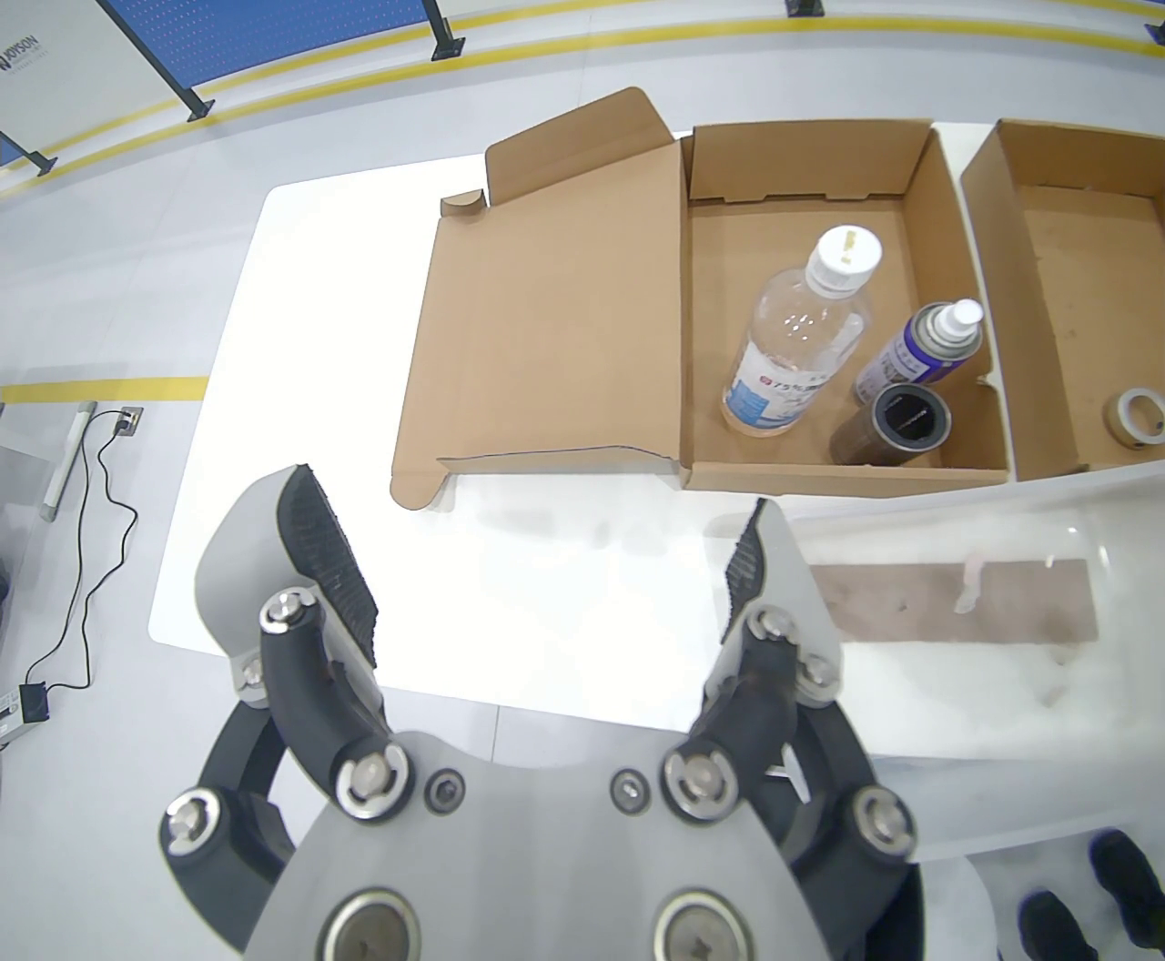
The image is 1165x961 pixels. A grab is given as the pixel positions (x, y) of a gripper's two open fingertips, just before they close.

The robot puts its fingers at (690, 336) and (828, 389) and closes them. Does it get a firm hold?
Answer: No

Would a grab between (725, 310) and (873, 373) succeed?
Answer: No

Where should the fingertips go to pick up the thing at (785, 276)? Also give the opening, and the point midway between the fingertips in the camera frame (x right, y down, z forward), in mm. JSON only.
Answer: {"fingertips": [[751, 268], [897, 327]], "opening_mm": 82, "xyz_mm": [147, -103, 231]}

